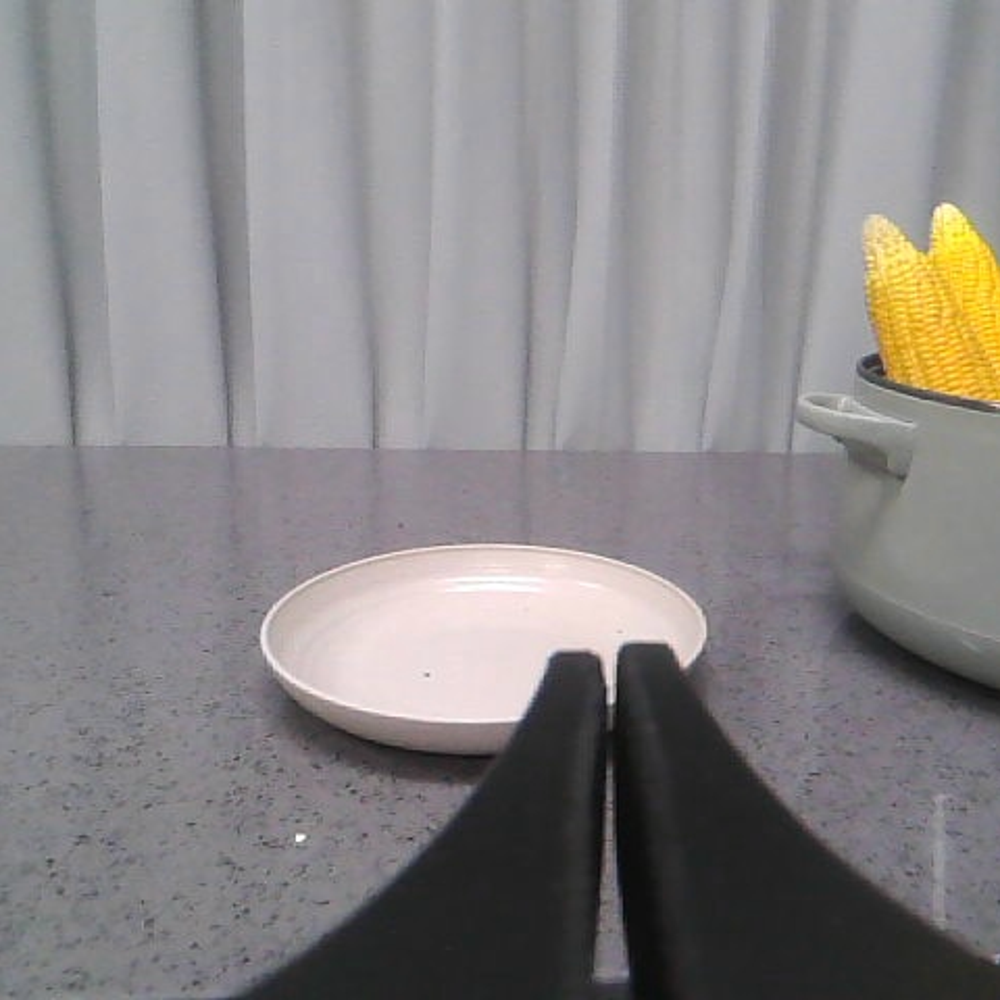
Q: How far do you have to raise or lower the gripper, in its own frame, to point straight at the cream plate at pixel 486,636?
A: Shift 19.2 cm down.
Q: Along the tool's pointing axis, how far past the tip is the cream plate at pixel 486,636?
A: 32.7 cm forward.
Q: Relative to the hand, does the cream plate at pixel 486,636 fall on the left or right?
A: The cream plate at pixel 486,636? left.
